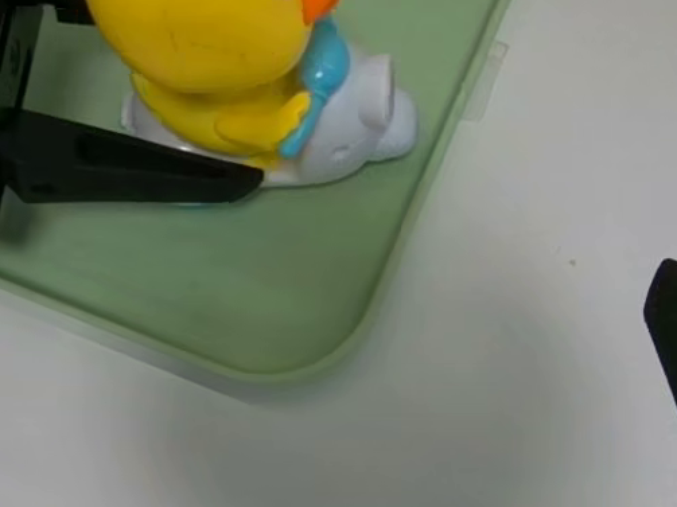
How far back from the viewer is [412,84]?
0.986 ft

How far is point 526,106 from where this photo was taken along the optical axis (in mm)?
294

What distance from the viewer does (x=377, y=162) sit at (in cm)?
28.9

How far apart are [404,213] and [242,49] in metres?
0.088

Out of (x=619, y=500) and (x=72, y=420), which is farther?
(x=72, y=420)

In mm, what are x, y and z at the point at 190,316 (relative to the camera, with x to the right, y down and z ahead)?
(-48, 21, 278)

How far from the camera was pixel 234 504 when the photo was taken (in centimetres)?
25.3

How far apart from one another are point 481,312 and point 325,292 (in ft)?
0.156

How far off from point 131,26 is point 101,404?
0.403 feet

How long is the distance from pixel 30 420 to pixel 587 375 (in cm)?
17.3

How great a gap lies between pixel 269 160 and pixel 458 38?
3.33 inches

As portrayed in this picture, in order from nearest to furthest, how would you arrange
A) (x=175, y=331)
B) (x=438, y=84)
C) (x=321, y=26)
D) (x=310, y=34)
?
(x=310, y=34) → (x=321, y=26) → (x=175, y=331) → (x=438, y=84)

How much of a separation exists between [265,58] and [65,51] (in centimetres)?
14.2

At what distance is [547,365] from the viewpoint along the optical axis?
258mm

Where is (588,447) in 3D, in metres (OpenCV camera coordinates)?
(0.068, 0.054, 0.247)

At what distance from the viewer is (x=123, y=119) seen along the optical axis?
281mm

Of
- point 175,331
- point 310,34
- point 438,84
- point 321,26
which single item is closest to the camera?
point 310,34

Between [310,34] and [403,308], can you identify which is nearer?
[310,34]

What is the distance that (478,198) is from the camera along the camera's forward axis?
11.15 inches

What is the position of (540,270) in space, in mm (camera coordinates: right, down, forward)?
(59, 6, 271)

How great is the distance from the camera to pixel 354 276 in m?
0.276

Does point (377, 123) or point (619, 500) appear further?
point (377, 123)

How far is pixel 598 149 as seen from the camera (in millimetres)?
284
